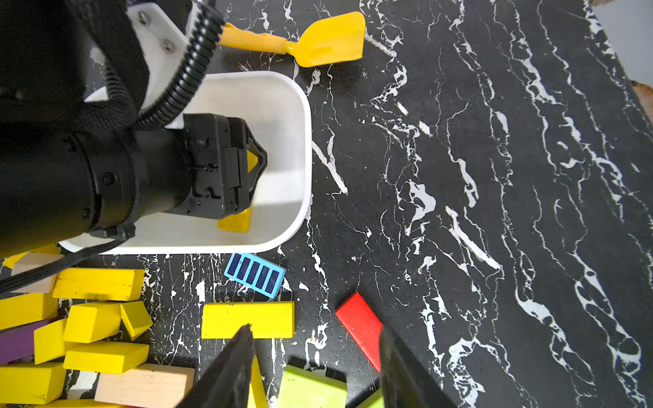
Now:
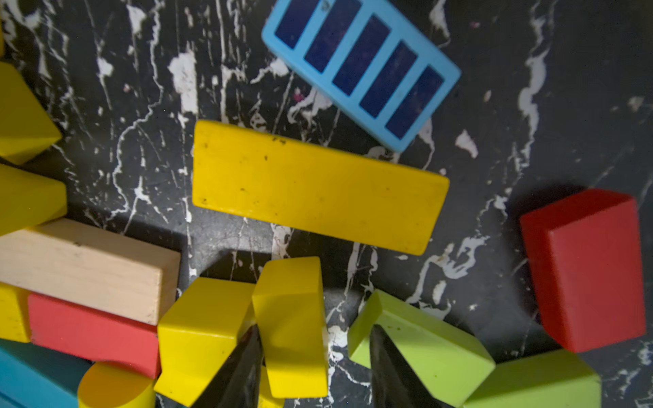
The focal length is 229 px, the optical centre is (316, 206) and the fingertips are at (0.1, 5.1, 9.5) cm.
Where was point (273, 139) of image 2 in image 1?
[229, 305]
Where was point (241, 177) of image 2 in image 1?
[219, 321]
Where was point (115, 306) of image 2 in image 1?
[163, 404]
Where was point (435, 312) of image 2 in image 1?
[320, 371]
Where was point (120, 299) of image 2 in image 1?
[166, 399]
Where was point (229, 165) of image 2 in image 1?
[215, 318]
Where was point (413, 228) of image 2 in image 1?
[284, 325]
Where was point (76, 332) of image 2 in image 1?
out of view
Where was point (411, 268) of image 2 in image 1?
[300, 348]
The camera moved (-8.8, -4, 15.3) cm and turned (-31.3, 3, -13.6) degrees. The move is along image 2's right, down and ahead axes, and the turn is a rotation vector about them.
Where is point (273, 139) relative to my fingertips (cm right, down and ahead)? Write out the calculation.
Same point in image 1: (229, 305)
Lens distortion: small
Corrected for the turn = (229, 305) rotated by (31.3, -3, 13.6) degrees = (214, 152)
Parallax in x = 214 - 273 = -59 px
Pixels from centre = 214 - 316 = -102 px
Depth = (focal length * move right - pixels from centre * move ahead) / parallax = (229 * (-8.8) - (-102) * 15.3) / (-59) = (-2015.2 - (-1560.6)) / (-59) = -454.6 / (-59) = 7.7 cm
Right of the camera ≈ -1.5 cm
Down from the camera ≈ -2.1 cm
Offset = (right, down, depth) - fingertips = (-1.5, -2.1, 7.7) - (0.1, 5.1, 9.5) = (-1.6, -7.2, -1.8) cm
Would closing now pinch that exact spot? no
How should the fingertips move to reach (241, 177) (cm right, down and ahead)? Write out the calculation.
Same point in image 1: (219, 321)
Lens distortion: small
Corrected for the turn = (219, 321) rotated by (31.3, -3, 13.6) degrees = (204, 164)
Parallax in x = 204 - 241 = -37 px
Pixels from centre = 204 - 316 = -112 px
Depth = (focal length * move right - pixels from centre * move ahead) / parallax = (229 * (-8.8) - (-112) * 15.3) / (-37) = (-2015.2 - (-1713.6)) / (-37) = -301.6 / (-37) = 8.2 cm
Right of the camera = (x - centre x) * depth / focal length = (241 - 316) * 8.2 / 229 = -2.7 cm
Down from the camera = (y - centre y) * depth / focal length = (177 - 206) * 8.2 / 229 = -1.0 cm
Offset = (right, down, depth) - fingertips = (-2.7, -1.0, 8.2) - (0.1, 5.1, 9.5) = (-2.8, -6.1, -1.3) cm
Would closing now pinch that exact spot? no
